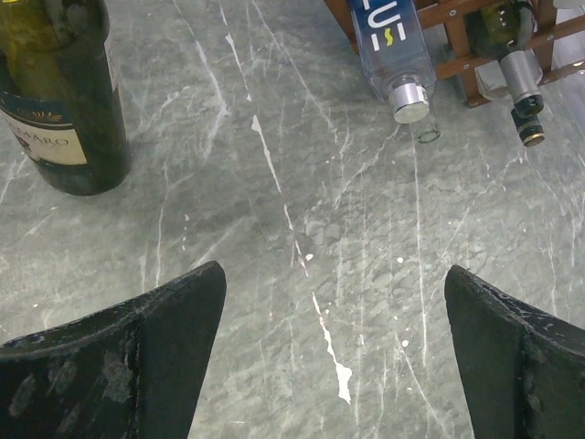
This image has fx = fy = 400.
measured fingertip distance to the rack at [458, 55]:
44.3 cm
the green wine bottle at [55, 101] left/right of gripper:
Left
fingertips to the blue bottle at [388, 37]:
27.9 cm
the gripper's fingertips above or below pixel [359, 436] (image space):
Above
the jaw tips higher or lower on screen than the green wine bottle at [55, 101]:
Lower
